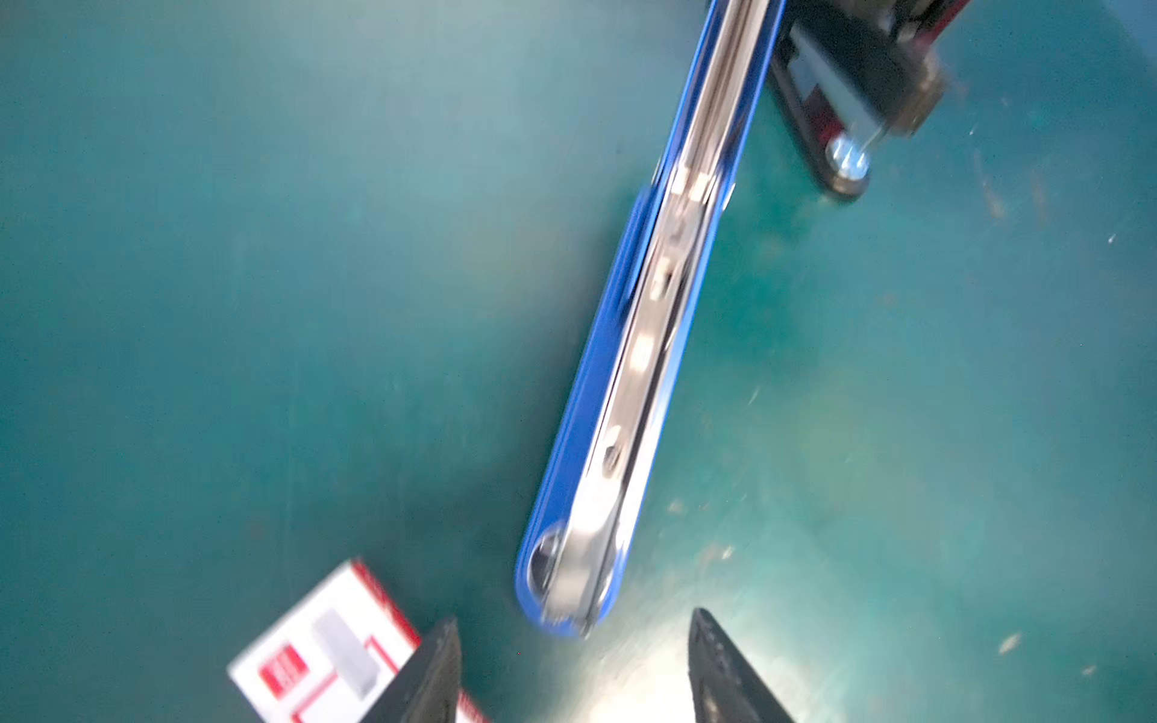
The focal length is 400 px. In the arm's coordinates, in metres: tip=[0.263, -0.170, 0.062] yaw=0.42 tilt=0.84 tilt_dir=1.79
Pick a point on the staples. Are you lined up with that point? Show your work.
Staples: pixel (320, 657)
Spot straight below the gripper: (535, 599)
Offset right in the image ≈ -0.062 m
Offset up in the image ≈ -0.009 m
Image right, in the arm's axes = (cos(yaw), sin(yaw)) = (cos(0.42), sin(0.42)) = (0.913, 0.408)
Image up, in the arm's axes = (-sin(yaw), cos(yaw)) = (-0.408, 0.913)
Move = offset right × image right + offset up × image up = -0.062 × (0.913, 0.408) + (-0.009) × (-0.408, 0.913) = (-0.053, -0.034) m
Goal = tip + move = (0.263, -0.170) + (-0.053, -0.034) = (0.210, -0.204) m
Distance to move = √((-0.053)² + (-0.034)²) = 0.063 m
Lined up (within 0.02 m)? 0.063 ≥ 0.02, so no
